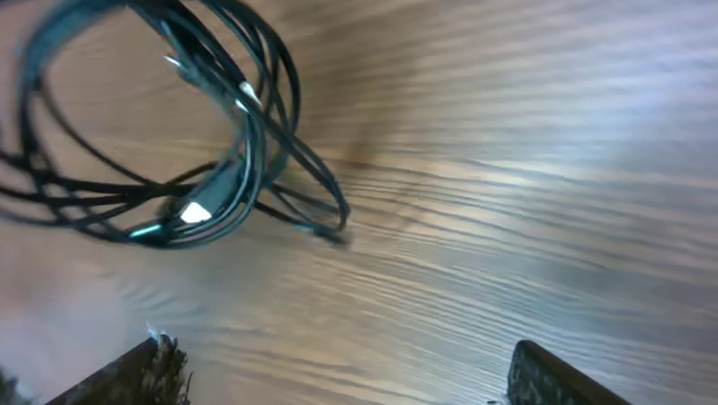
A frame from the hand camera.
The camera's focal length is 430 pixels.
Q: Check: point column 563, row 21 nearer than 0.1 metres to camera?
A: nope
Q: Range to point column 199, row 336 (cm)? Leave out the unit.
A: 42.3
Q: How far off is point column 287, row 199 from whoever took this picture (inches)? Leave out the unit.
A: 13.4
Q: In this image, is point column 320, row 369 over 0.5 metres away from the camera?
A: nope
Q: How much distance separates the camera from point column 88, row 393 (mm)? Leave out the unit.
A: 65
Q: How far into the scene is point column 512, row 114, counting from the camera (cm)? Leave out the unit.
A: 24.4
